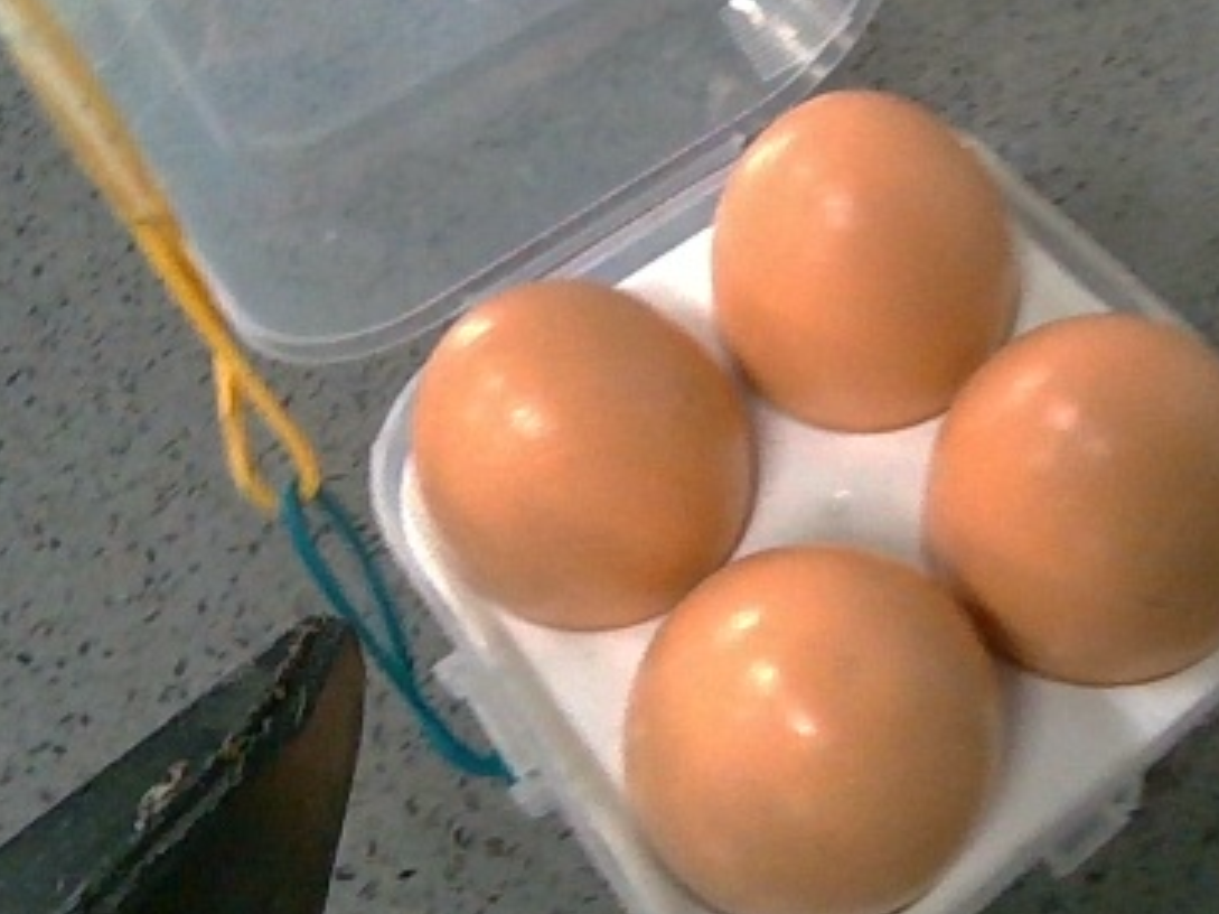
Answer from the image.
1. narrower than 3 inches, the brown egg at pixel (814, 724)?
Yes
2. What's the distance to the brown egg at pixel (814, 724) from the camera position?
Roughly 5.2 inches
